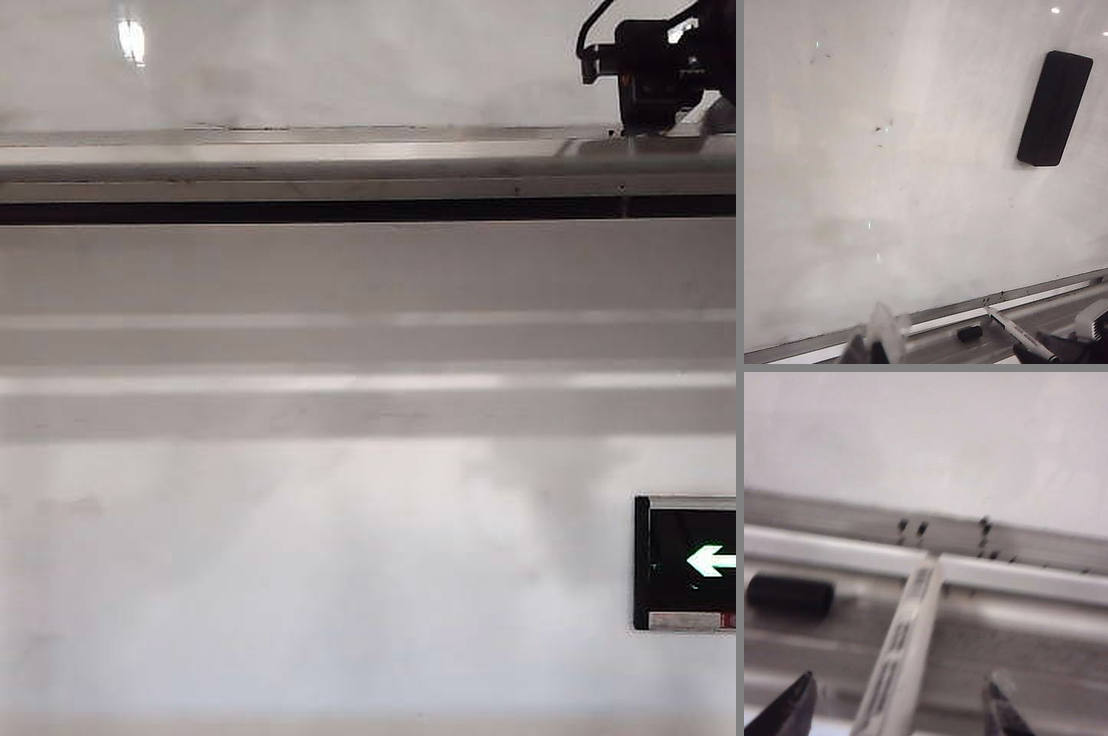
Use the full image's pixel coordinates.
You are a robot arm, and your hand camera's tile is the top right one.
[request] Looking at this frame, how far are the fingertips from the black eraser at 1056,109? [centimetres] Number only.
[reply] 38.8
